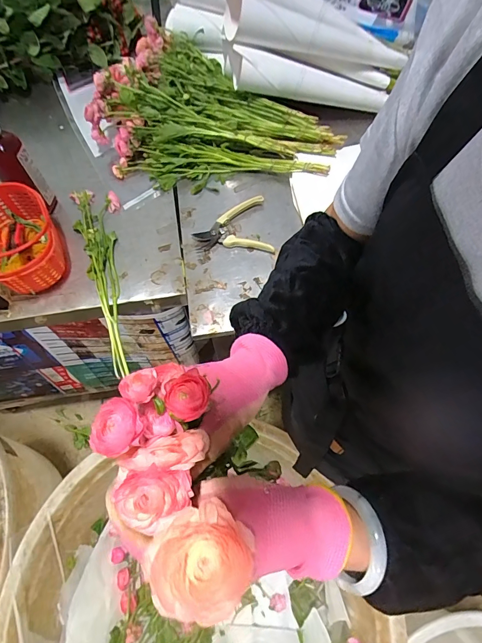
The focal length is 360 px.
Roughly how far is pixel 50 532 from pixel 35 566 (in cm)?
6.3

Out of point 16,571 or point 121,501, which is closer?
point 121,501

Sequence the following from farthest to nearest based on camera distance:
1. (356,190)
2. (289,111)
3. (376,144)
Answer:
1. (289,111)
2. (356,190)
3. (376,144)

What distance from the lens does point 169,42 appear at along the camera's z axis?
0.934 m

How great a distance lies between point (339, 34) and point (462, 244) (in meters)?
0.999

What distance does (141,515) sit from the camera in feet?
0.644

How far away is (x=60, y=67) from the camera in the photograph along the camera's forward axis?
1014 mm

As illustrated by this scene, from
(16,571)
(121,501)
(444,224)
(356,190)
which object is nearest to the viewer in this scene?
(121,501)

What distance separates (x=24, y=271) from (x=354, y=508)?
619 millimetres

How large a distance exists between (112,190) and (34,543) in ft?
2.487

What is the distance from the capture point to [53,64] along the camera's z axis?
1.030 meters

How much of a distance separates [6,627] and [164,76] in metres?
1.192

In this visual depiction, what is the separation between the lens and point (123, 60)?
98.6 cm

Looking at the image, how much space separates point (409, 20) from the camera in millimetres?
1060

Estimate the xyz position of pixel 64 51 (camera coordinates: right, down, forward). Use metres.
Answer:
(-0.513, -0.785, 1.052)

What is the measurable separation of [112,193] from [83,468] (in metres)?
0.597

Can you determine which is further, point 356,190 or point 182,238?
point 182,238

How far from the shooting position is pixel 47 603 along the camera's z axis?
29.77 inches

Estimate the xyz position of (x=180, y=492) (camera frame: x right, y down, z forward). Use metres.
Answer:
(-0.033, 0.094, 0.199)

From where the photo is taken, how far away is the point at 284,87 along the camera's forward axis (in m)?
0.832

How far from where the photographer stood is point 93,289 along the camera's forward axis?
0.709m

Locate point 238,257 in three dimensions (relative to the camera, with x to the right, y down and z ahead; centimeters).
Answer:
(-0.4, -13.0, 73.0)

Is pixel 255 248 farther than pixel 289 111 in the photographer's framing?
No
